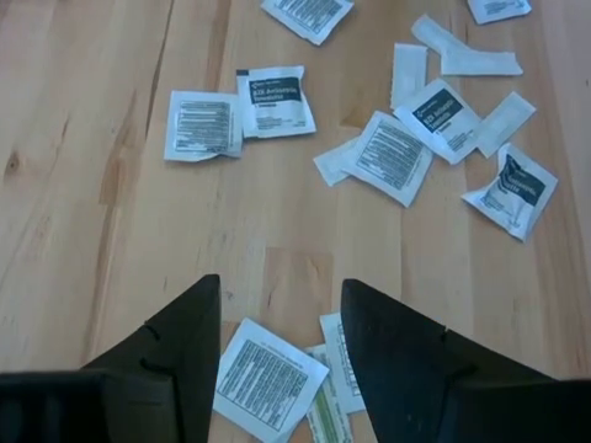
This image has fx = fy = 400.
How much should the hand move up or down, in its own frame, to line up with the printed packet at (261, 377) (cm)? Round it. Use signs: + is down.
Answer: 11
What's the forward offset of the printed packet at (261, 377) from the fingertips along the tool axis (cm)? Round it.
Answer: 9
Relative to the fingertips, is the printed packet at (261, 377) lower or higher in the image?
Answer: lower
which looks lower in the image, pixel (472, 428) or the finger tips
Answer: pixel (472, 428)
